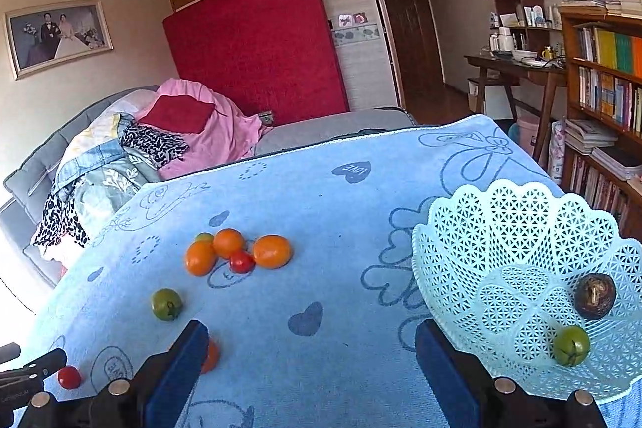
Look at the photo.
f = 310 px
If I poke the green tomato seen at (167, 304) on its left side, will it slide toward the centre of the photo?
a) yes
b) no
a) yes
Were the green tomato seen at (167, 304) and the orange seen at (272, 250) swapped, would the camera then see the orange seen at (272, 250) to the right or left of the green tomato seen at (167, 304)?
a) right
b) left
b) left
